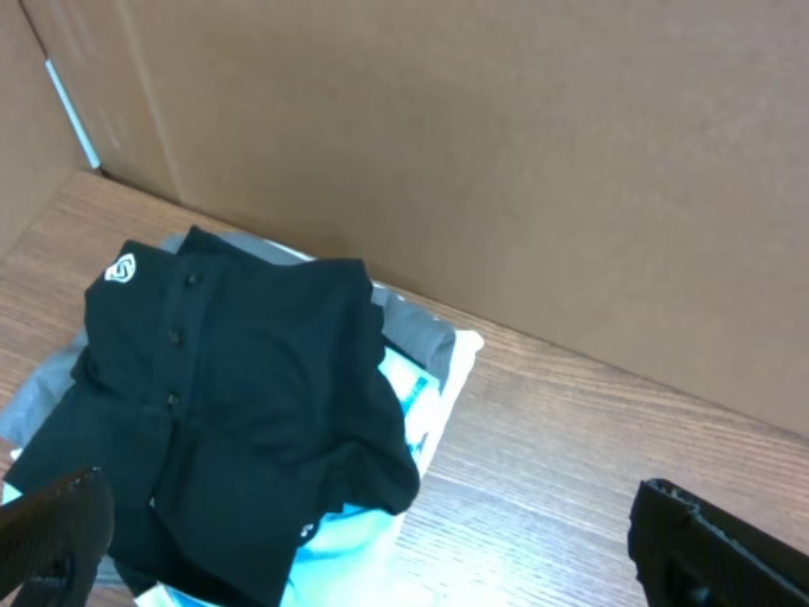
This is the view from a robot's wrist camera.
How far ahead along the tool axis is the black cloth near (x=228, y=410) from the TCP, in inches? Something like 7.9 in.
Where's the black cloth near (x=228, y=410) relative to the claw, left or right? Should be left.
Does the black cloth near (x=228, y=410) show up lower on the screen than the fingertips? No.
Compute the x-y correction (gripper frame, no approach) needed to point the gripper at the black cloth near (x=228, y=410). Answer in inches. Move the gripper 3.5 in to the left and 5.2 in down.
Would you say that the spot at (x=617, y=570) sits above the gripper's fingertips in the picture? No.
